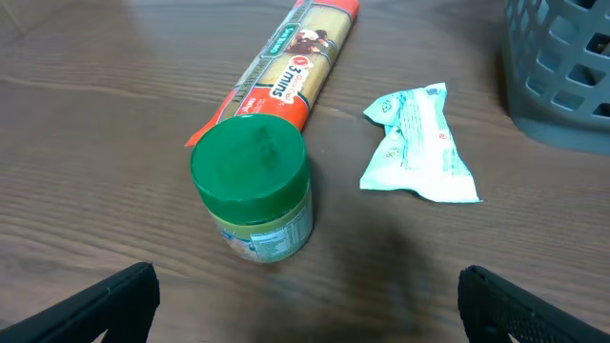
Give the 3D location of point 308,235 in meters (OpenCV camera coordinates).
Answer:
(0.001, 0.046, 0.224)

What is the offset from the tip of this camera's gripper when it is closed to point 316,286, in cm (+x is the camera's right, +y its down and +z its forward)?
(0.8, 4.3, 11.1)

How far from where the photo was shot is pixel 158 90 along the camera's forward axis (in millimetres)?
355

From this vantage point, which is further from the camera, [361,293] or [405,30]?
[405,30]

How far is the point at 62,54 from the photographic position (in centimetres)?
42.1

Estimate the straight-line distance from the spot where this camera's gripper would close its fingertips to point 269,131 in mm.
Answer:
107

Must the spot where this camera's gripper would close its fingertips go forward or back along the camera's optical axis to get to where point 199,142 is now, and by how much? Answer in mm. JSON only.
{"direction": "forward", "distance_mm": 84}

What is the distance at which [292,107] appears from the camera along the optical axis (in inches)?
10.86

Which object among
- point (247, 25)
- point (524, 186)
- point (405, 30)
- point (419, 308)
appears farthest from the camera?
point (247, 25)

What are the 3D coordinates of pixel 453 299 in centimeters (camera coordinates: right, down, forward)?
(9.3, 8.2, 19.6)

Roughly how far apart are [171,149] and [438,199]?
0.240m

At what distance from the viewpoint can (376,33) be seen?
407 mm

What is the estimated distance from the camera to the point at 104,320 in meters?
0.073

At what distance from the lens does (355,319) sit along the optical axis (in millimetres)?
192

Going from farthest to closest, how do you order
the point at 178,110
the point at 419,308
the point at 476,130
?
the point at 178,110, the point at 476,130, the point at 419,308

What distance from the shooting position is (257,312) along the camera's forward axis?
19.8cm

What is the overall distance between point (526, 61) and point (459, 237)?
157mm

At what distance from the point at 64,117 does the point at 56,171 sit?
8.4 cm

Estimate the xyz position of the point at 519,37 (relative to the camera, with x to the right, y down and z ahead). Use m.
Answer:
(0.188, -0.118, 0.270)

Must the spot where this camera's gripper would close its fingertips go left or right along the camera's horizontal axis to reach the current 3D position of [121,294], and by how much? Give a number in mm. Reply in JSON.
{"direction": "left", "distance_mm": 47}

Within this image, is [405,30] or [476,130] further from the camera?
[405,30]

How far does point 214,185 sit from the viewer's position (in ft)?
0.524

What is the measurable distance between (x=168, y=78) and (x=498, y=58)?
1.278 ft

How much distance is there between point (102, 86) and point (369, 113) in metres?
0.317

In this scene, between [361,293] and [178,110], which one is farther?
[178,110]

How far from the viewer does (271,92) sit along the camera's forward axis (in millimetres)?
282

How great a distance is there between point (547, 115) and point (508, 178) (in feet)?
0.205
